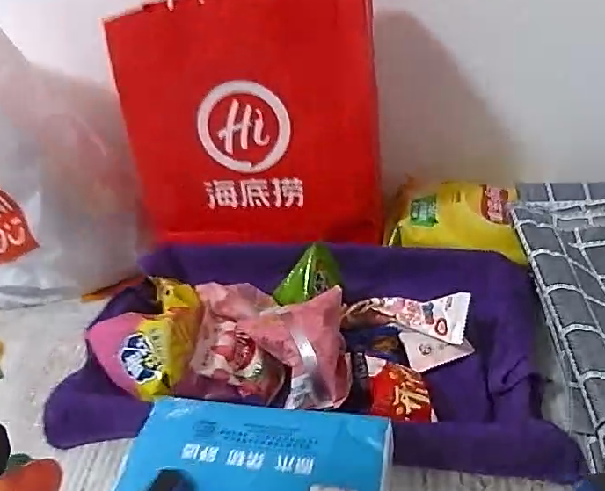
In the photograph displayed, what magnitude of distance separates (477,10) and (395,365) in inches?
14.16

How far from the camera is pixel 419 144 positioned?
1.863ft

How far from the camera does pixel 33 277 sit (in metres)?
0.523

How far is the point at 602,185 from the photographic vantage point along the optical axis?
48.7 centimetres

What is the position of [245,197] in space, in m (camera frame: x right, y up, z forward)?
(-0.052, 0.045, 0.497)

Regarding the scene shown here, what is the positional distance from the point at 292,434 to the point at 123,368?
0.153m

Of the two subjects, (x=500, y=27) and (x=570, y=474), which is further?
(x=500, y=27)

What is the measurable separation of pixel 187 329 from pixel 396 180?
0.305 m

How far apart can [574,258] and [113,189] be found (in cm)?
44.4

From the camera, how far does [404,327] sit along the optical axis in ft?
1.356

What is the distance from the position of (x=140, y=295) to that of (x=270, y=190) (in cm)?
15.0

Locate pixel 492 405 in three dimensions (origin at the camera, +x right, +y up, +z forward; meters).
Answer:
(0.130, -0.109, 0.344)

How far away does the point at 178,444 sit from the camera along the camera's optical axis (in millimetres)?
295

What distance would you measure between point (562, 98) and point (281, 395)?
1.354 ft

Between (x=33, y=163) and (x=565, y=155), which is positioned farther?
(x=565, y=155)

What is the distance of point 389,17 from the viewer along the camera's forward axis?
504mm

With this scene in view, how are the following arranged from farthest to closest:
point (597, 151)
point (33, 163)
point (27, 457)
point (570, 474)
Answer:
point (597, 151), point (33, 163), point (27, 457), point (570, 474)

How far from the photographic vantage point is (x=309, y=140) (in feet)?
1.490

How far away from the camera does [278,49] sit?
0.416 m

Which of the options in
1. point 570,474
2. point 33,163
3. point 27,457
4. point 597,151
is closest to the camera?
point 570,474

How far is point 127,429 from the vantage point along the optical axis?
0.371m

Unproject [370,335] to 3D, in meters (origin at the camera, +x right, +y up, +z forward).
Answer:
(0.053, -0.071, 0.418)

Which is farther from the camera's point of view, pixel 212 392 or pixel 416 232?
pixel 416 232
